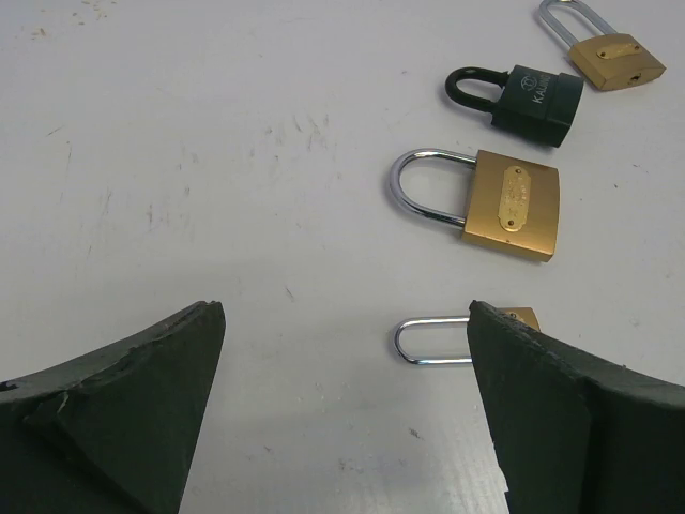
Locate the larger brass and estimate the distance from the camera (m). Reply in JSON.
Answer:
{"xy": [514, 201], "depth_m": 0.238}

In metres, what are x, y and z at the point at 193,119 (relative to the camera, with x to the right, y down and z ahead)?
(-0.102, -0.096, 0.284)

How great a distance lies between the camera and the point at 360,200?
0.254 m

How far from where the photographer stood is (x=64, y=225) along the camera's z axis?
9.32 inches

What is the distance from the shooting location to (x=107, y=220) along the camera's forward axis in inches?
9.43

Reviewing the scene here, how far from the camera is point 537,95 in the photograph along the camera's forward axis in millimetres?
272

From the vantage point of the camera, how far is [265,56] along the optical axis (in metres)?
0.322

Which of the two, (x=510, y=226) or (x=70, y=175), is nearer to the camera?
(x=510, y=226)

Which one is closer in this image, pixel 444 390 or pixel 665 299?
pixel 444 390

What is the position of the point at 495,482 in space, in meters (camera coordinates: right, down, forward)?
(0.065, 0.095, 0.179)

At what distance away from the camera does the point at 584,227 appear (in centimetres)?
25.1

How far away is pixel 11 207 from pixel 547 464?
0.957ft

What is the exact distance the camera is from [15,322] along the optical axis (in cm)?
20.6

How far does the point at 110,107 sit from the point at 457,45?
0.881 ft

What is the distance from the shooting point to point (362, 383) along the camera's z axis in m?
0.198

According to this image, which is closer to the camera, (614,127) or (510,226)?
(510,226)

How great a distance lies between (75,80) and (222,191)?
155 millimetres

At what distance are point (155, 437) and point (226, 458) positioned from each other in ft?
0.299
